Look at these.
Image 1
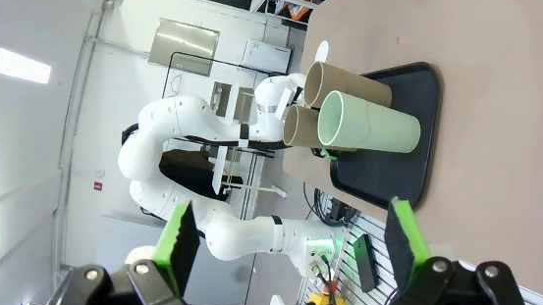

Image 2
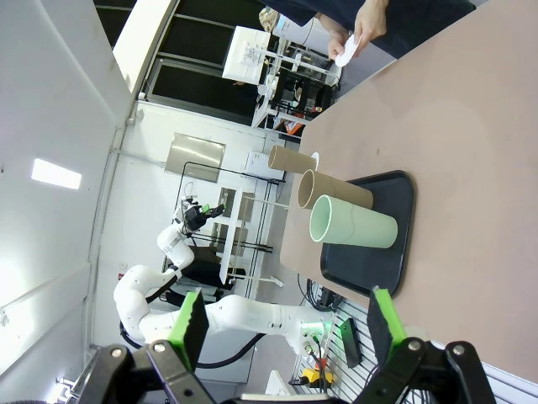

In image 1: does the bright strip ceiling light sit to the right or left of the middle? left
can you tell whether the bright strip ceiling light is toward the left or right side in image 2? left
